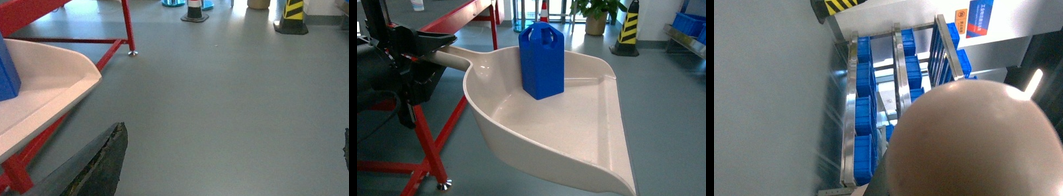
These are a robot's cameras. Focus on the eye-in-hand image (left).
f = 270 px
[request] How far would the fingers have to move in a straight line to touch the tray at x=39, y=93? A rough figure will do.
[reply] 27 centimeters
